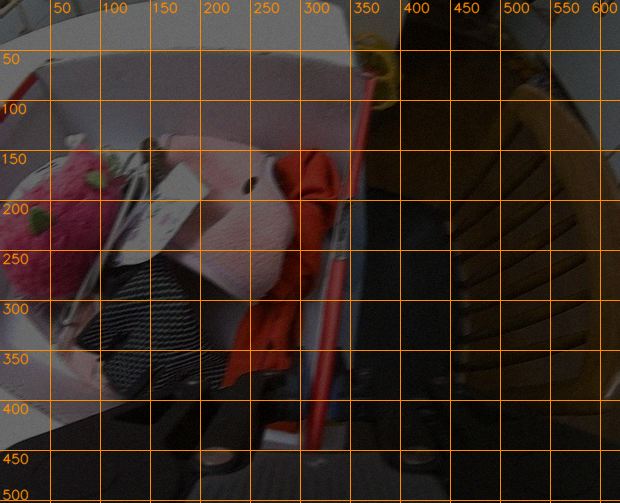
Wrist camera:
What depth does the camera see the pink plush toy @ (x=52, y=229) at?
Around 13.9 centimeters.
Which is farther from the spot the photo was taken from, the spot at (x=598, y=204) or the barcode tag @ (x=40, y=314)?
The spot at (x=598, y=204) is the more distant one.
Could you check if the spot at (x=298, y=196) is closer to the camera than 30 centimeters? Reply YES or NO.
YES
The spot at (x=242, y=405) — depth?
Approximately 7.4 centimeters.
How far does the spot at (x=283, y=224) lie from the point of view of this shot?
17.6 centimeters or so.
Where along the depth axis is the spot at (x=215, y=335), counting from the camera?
It's 21.1 centimeters away.
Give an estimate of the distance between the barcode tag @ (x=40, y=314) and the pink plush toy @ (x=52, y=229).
Around 8.0 centimeters, point to point.
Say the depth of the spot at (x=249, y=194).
That's 19.3 centimeters.
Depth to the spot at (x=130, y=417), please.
Close to 6.4 centimeters.
